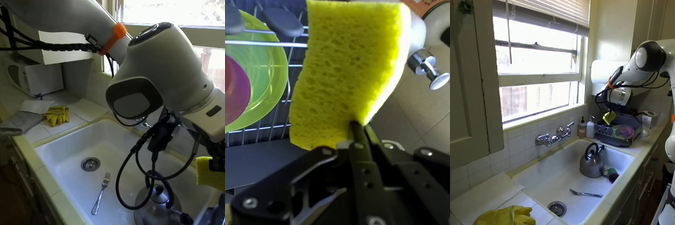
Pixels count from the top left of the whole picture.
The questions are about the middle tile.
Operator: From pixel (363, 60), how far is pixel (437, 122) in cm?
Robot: Looks like 32.3 cm.
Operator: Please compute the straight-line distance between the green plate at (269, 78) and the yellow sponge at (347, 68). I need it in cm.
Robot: It's about 24.3 cm.
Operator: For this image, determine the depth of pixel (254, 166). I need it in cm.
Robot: Maybe 45.7 cm.
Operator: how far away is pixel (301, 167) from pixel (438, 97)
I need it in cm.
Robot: It comes to 36.4 cm.
